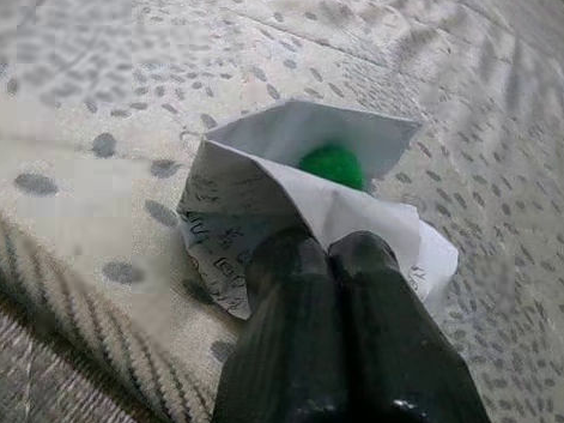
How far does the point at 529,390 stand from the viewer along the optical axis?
152 millimetres

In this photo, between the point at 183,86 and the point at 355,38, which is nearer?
the point at 183,86

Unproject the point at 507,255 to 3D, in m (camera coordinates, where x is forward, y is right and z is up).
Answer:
(0.201, 0.093, -0.019)

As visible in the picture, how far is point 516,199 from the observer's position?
0.241 m

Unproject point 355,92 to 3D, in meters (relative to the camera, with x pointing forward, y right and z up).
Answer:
(0.225, 0.033, 0.054)

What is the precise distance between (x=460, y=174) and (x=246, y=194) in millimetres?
141

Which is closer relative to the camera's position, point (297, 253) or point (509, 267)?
point (297, 253)

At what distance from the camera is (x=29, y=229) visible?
101 mm

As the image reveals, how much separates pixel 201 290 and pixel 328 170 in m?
0.048

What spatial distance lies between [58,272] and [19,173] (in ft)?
0.090

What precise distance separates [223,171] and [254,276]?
0.028 m

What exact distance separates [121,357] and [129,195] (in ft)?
0.137

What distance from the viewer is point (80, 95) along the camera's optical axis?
0.135 metres

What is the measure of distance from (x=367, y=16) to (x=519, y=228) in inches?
6.35

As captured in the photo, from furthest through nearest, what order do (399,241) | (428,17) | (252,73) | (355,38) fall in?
(428,17), (355,38), (252,73), (399,241)

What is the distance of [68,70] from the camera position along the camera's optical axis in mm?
140

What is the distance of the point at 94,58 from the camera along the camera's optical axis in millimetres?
149

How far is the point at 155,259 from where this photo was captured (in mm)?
112

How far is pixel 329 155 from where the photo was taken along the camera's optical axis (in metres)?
0.136

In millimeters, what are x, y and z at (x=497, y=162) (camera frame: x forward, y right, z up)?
(258, 113, 26)

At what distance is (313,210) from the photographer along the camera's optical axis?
0.362 ft

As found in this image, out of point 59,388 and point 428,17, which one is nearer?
point 59,388

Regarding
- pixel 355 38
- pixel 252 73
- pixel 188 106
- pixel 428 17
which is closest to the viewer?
pixel 188 106
